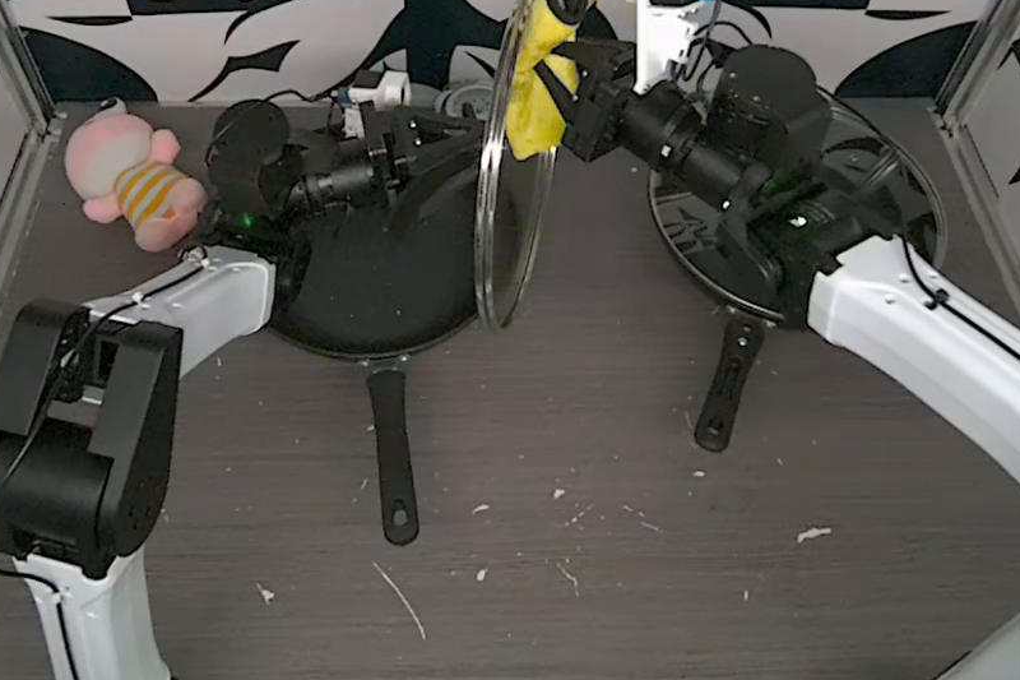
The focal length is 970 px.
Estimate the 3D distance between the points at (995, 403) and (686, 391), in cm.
48.5
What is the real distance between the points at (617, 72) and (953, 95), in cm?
77.9
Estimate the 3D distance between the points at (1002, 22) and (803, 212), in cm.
72.1
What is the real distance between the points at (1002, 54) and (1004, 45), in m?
0.01
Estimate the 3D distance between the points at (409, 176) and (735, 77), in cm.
28.0
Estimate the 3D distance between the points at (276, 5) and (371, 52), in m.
0.13
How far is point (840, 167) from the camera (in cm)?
115.2
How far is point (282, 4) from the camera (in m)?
1.16
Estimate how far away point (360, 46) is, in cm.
120.8
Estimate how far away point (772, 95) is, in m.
0.58
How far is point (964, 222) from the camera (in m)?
1.14
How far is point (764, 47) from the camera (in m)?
0.60
